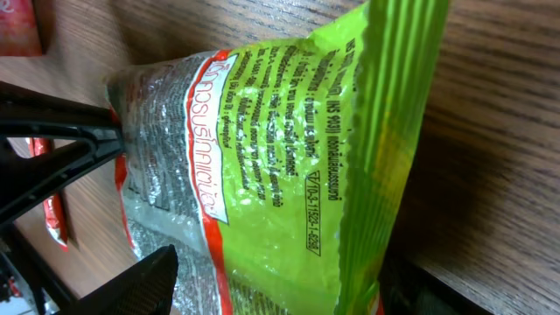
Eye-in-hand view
Q1. Specify the displacement of the fingertips to the packet near <261, 179>, resolved along the gripper's left-right, up-down and forward-back axes.
a. left 0.4 cm, then down 3.7 cm, then back 1.1 cm b. left 0.4 cm, then up 3.7 cm, then back 1.1 cm
A1. b

